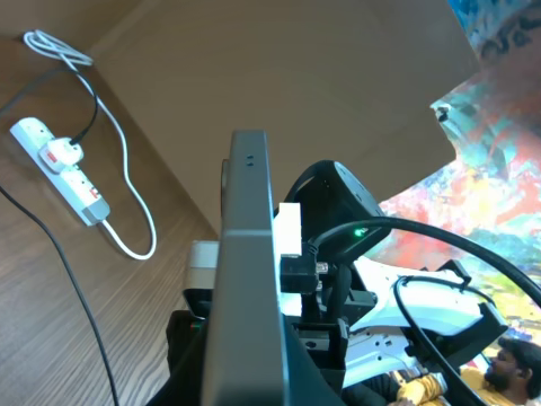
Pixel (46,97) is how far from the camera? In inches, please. Around 27 inches.
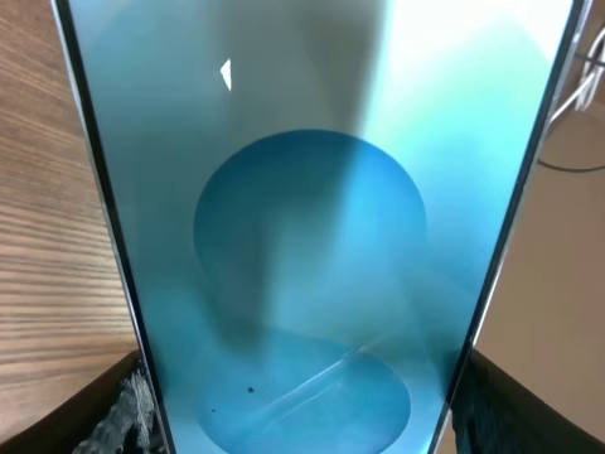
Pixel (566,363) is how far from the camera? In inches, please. Around 29 inches.
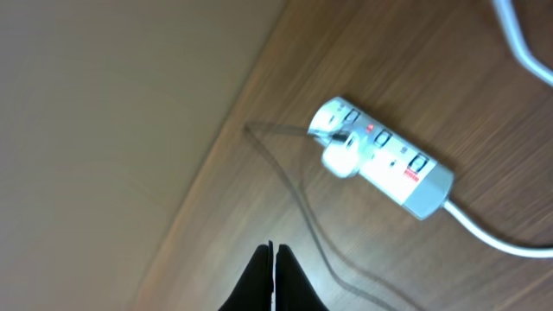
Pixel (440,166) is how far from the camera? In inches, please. Around 13 inches.
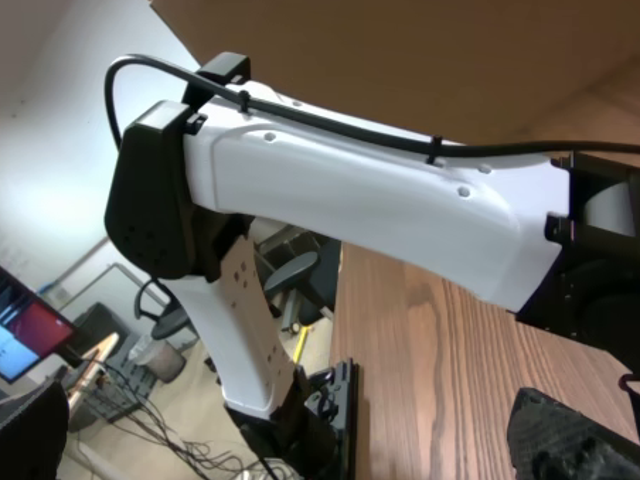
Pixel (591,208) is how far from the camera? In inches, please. Around 8 inches.
